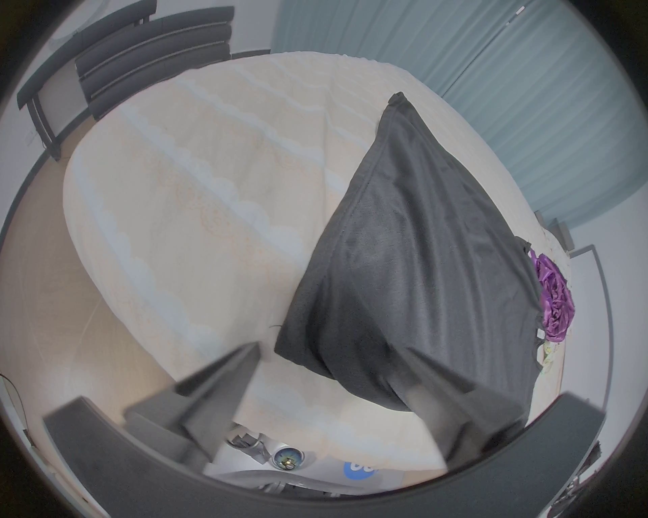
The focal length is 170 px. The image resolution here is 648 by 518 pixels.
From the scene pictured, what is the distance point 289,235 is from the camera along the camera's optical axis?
0.358 feet

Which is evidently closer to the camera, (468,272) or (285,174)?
(285,174)

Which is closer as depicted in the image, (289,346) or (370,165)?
(289,346)

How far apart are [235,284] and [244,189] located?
0.207 feet

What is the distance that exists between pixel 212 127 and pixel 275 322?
0.163m

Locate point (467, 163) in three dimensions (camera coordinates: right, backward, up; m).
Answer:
(0.336, -0.302, 0.223)

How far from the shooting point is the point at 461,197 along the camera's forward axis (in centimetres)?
21.0

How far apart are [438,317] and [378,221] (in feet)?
0.332

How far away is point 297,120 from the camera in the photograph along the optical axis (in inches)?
5.85

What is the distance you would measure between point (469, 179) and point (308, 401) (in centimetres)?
39.3

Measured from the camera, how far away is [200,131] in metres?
0.107

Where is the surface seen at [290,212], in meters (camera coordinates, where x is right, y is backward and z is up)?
(-0.022, -0.114, 0.031)

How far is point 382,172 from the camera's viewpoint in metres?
0.160

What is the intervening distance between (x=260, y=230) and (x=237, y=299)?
0.043 metres

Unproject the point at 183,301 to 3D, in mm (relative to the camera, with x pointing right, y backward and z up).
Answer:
(-76, -78, -23)

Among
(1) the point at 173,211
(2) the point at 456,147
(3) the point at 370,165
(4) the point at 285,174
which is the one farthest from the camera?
(2) the point at 456,147

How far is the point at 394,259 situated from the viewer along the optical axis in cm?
13.7

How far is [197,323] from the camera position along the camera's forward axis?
0.256 ft

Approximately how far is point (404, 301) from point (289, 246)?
97 mm

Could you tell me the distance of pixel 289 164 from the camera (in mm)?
126

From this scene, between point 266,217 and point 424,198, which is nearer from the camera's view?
point 266,217

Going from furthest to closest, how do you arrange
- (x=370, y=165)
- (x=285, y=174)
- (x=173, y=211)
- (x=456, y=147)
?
(x=456, y=147), (x=370, y=165), (x=285, y=174), (x=173, y=211)

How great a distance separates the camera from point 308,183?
4.99 inches
